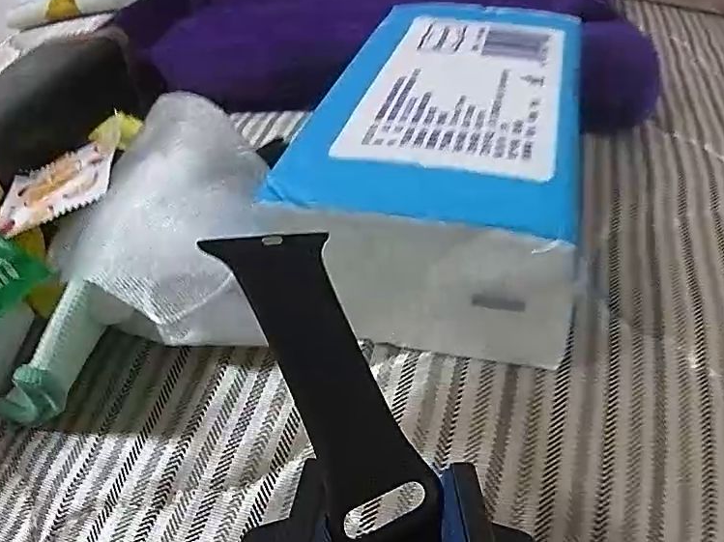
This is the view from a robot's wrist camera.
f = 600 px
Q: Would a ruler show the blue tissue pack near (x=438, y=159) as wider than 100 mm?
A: no
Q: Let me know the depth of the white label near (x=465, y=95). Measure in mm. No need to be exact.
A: roughly 183 mm
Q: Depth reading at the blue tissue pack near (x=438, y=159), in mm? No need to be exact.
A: roughly 159 mm
